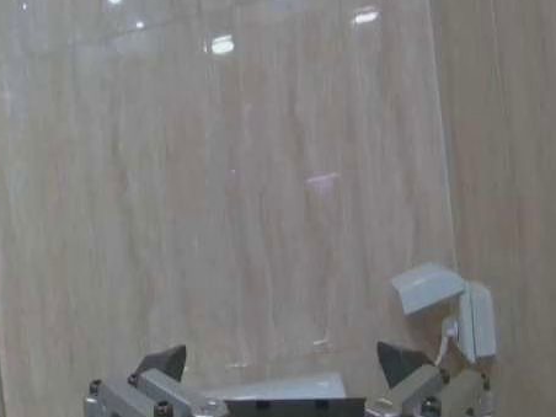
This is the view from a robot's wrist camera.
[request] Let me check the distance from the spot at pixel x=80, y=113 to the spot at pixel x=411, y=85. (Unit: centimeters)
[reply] 72.2 cm
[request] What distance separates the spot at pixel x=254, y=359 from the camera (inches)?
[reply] 34.6 in
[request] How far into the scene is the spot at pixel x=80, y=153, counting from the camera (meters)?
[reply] 0.898 m
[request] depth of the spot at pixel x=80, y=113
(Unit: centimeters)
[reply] 89.5 cm
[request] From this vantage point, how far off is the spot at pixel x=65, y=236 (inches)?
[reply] 35.6 in
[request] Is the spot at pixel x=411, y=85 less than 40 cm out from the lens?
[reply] No
